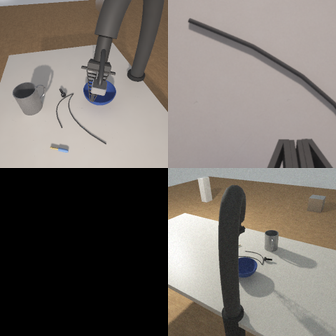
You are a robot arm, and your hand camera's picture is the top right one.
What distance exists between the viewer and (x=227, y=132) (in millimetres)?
200

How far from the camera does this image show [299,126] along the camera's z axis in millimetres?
203

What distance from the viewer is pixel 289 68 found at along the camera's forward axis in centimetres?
20.0

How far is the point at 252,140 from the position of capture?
20.1 centimetres

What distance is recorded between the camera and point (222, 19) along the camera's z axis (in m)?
0.202

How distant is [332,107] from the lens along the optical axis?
0.205 meters
